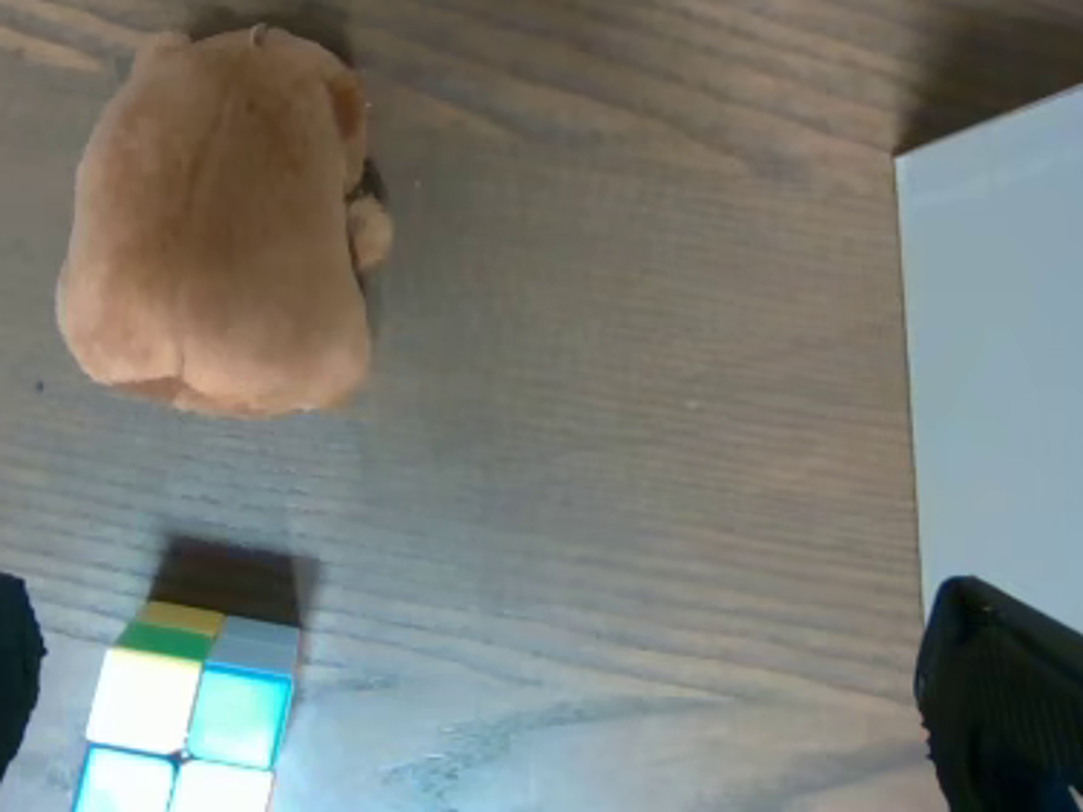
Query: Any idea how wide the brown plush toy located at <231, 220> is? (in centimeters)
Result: roughly 9.3 centimeters
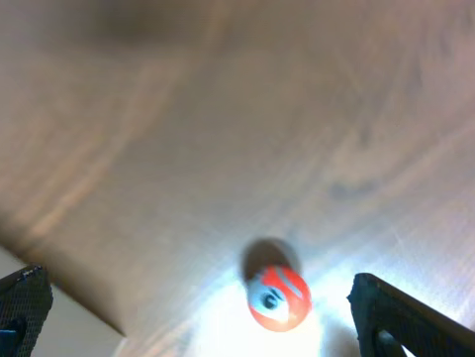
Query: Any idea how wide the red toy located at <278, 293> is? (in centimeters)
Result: roughly 5.4 centimeters
